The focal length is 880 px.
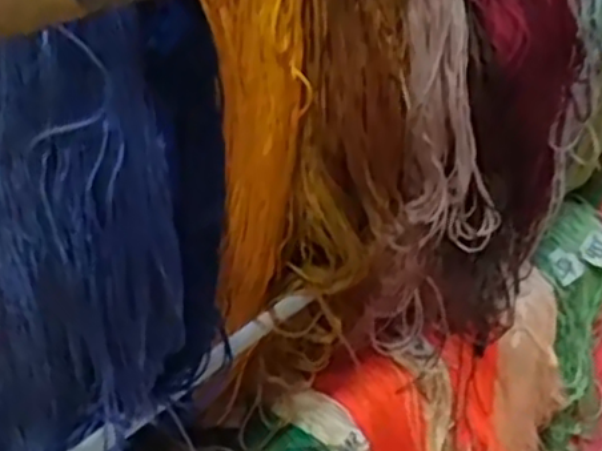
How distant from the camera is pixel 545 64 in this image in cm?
44.5

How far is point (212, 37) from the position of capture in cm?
30.1

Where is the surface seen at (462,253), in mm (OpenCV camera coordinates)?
(79, 14, 433)

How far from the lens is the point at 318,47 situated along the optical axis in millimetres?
343

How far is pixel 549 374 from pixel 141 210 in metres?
0.36

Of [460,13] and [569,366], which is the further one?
[569,366]

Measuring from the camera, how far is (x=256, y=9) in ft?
1.02

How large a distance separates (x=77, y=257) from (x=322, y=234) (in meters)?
0.12

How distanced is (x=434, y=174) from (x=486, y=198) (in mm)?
36

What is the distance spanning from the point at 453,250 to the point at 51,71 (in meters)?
0.23

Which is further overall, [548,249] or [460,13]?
[548,249]

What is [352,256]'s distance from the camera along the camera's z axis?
0.37m

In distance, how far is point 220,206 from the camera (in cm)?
33.1

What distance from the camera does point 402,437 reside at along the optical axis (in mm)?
485

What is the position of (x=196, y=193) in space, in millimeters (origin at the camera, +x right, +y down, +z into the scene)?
(-38, -12, 316)

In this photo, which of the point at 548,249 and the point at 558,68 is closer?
the point at 558,68

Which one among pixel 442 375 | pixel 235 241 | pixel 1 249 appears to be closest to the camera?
pixel 1 249

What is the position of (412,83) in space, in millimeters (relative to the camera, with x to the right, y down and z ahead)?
(49, -62, 390)

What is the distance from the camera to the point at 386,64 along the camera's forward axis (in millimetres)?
373

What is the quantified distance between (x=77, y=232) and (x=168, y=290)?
4.0 centimetres

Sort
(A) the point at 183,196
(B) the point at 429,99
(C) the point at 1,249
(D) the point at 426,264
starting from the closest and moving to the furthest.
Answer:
1. (C) the point at 1,249
2. (A) the point at 183,196
3. (B) the point at 429,99
4. (D) the point at 426,264

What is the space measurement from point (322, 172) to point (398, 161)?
0.05 meters

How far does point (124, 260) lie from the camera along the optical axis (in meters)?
0.29
